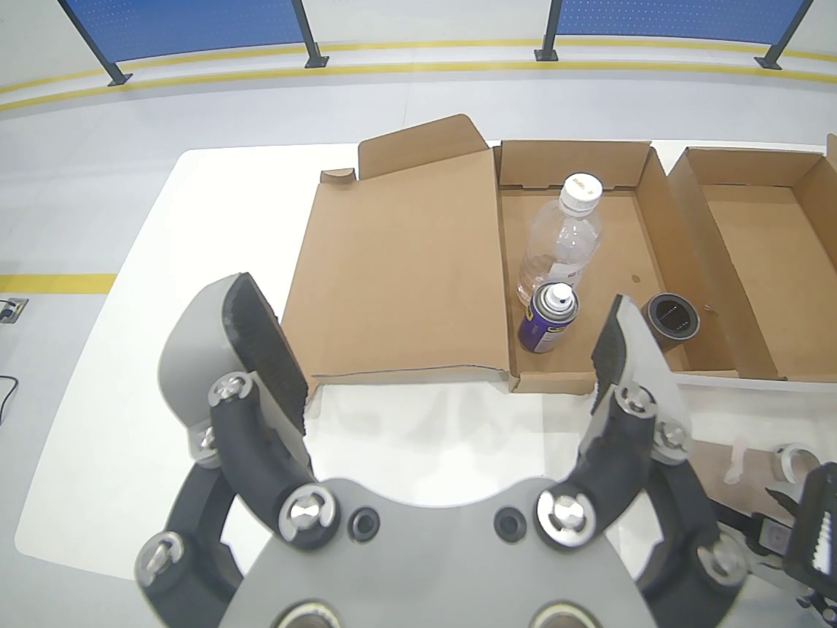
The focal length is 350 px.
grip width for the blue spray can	3.9cm.
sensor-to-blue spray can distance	31.5cm.
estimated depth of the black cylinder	35.0cm.
